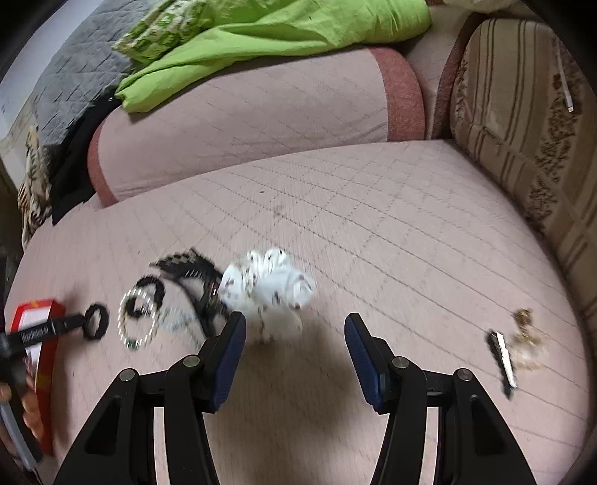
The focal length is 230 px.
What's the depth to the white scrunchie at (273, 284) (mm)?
About 151 millimeters.

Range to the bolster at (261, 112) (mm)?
341 millimeters.

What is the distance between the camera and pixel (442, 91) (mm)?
It's roughly 298 millimeters from the lens.

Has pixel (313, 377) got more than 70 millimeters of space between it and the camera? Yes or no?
Yes

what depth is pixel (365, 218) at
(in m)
Close to 0.245 meters.

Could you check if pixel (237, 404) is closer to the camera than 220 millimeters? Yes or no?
Yes

